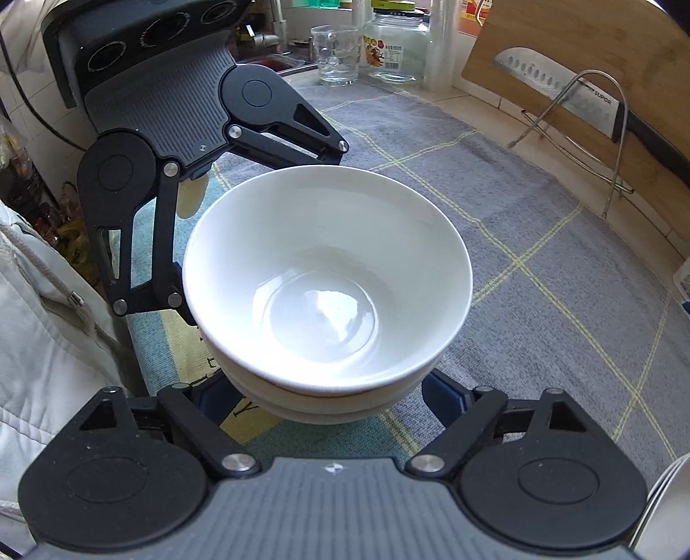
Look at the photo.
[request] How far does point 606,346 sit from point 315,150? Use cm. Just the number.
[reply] 25.6
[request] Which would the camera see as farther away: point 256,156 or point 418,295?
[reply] point 256,156
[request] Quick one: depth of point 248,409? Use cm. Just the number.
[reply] 17.3
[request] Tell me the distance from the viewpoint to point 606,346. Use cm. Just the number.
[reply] 17.8
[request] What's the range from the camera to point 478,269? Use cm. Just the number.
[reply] 22.1
